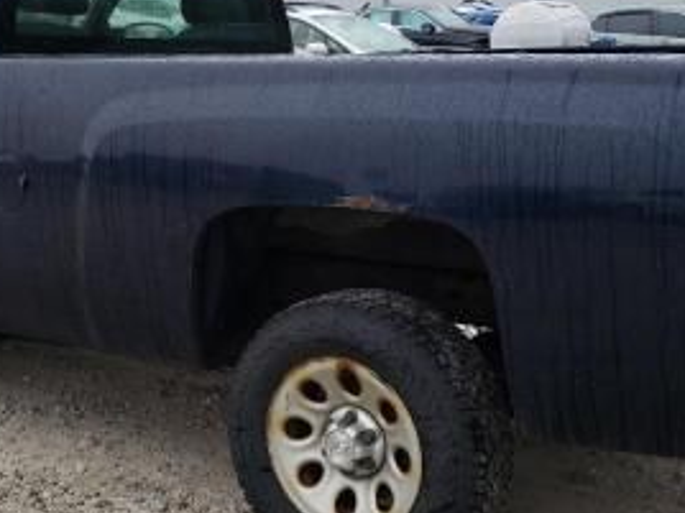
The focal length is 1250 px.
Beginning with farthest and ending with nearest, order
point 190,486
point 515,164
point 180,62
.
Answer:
point 190,486
point 180,62
point 515,164

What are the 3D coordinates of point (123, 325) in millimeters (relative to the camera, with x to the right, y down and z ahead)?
(-649, 205, 3668)

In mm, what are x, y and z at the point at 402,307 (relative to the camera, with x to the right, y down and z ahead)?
(152, 131, 3237)

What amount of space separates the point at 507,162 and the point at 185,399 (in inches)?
93.6

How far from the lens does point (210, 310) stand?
3557mm

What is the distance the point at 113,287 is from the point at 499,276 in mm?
1221

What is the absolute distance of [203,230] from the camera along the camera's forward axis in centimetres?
342

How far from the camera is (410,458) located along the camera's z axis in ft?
10.5

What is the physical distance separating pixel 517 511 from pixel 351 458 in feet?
2.87

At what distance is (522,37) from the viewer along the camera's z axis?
5328 millimetres

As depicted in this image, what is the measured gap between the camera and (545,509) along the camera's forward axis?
156 inches

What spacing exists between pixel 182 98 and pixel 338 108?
20.0 inches

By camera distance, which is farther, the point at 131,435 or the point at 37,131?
the point at 131,435

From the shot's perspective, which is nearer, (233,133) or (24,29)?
(233,133)

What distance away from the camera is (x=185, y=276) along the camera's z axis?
11.4 ft

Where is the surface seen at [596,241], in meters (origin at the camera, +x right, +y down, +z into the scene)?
(0.57, -0.03, 2.85)

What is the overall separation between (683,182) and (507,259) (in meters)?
0.45

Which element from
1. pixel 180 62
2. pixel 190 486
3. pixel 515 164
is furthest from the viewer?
pixel 190 486

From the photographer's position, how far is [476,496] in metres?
3.11

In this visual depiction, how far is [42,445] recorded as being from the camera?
440 cm

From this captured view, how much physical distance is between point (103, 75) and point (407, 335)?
3.93ft

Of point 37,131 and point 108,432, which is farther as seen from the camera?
point 108,432

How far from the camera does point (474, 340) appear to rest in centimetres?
338
